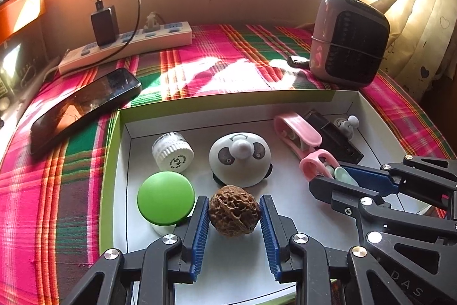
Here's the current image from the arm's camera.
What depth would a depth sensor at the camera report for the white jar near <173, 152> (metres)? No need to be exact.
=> around 0.13m
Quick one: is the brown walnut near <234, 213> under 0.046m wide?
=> yes
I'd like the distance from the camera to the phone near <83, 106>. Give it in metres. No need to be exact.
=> around 0.17m
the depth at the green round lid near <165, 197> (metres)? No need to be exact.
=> around 0.10m
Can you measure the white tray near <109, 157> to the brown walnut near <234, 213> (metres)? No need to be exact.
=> around 0.09m
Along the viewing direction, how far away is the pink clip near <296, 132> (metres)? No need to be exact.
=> around 0.15m
